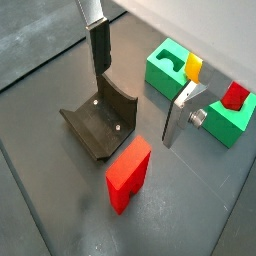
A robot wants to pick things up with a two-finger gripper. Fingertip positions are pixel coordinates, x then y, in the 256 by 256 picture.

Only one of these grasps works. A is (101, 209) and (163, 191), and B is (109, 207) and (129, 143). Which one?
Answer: B

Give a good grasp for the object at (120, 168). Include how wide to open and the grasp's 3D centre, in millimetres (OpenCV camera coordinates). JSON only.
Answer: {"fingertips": [[119, 150], [136, 200]], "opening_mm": 62, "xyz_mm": [4, 50, 225]}

